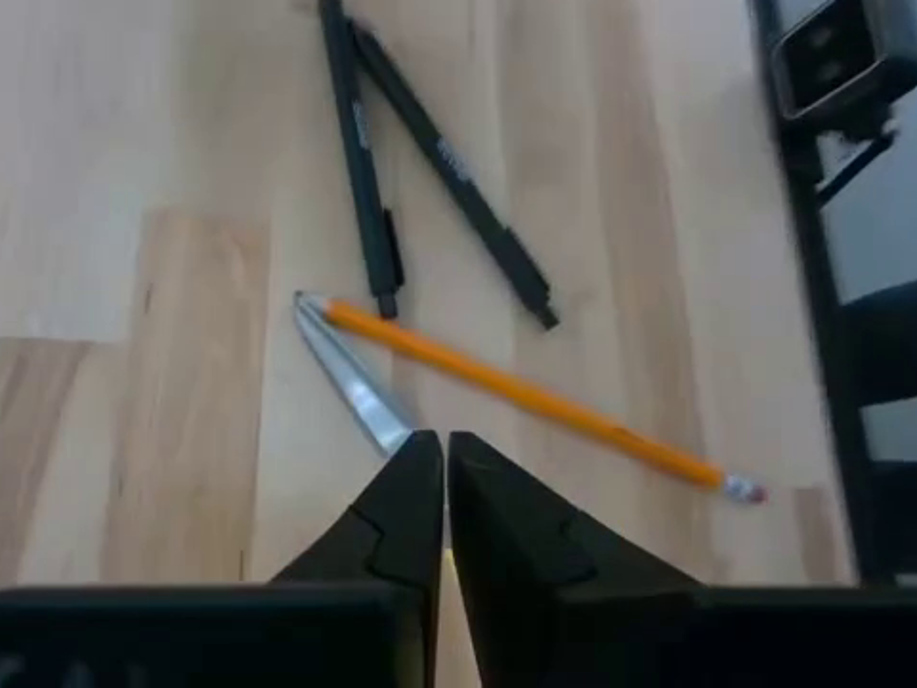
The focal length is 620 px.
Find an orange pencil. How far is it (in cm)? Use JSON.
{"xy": [356, 322], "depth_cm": 22.0}
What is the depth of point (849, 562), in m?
0.251
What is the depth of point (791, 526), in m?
0.249
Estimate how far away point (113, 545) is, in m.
0.192
